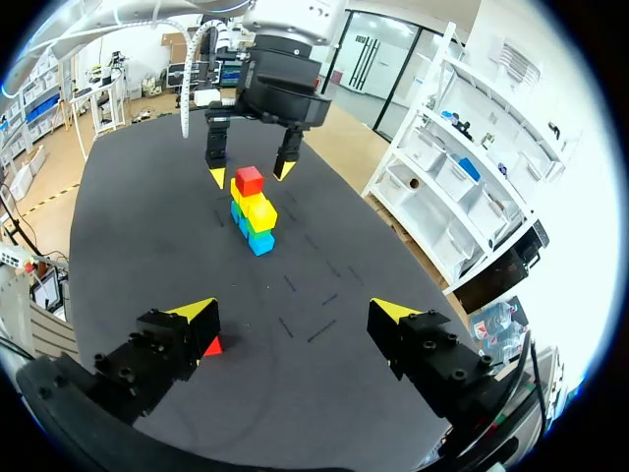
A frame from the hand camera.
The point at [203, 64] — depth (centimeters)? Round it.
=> It's roughly 180 cm from the lens.
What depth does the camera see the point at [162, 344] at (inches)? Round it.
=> That's 2 in.
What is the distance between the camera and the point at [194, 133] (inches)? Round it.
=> Approximately 20 in.
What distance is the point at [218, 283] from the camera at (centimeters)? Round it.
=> Looks like 29 cm.
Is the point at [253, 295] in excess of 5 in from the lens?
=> yes
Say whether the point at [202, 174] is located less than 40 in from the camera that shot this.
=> yes
